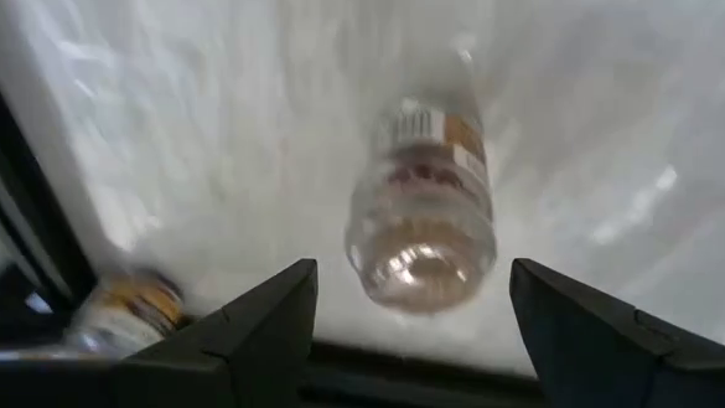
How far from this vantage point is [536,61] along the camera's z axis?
12.1 cm

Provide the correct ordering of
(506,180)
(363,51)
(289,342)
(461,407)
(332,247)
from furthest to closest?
(461,407) > (332,247) > (506,180) > (363,51) > (289,342)

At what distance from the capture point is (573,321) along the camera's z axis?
0.250 feet

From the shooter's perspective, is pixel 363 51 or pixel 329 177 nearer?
pixel 363 51

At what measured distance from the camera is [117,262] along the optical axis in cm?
22.1

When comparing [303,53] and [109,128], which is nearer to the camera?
[303,53]

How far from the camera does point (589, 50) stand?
11.7 centimetres

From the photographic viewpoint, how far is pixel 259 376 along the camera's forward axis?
0.229 ft

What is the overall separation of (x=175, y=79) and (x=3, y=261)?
0.17m

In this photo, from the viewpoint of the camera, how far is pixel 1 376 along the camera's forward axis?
3.7cm

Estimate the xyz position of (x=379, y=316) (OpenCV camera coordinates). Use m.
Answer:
(0.010, 0.063, 0.223)

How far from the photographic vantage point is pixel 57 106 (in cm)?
15.9

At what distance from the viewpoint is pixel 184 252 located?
0.21 m

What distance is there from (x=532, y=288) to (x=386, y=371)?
0.550 feet

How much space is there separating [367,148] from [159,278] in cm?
14.6

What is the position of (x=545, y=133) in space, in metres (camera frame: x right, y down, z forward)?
(0.064, -0.025, 0.136)
